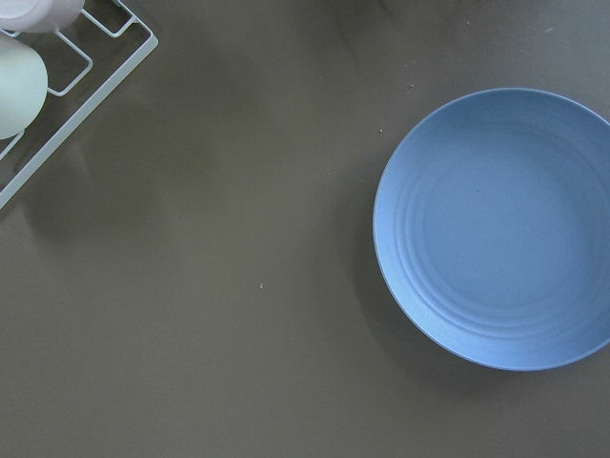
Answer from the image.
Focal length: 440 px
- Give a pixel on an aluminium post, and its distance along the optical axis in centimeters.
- Aluminium post not found.
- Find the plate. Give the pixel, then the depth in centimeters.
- 506,230, 37.7 cm
